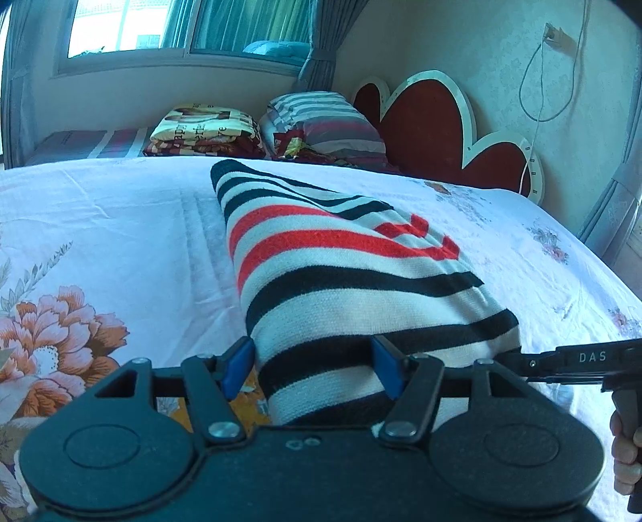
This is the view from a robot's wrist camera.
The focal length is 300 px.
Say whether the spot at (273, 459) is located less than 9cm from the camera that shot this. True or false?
true
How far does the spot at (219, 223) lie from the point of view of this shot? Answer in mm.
approx. 289mm
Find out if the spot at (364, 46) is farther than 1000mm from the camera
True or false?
true
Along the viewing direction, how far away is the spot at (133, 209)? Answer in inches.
approx. 10.8in
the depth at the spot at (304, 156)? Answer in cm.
approx. 122.3cm
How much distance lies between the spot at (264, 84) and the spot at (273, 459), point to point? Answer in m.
approx. 1.928m
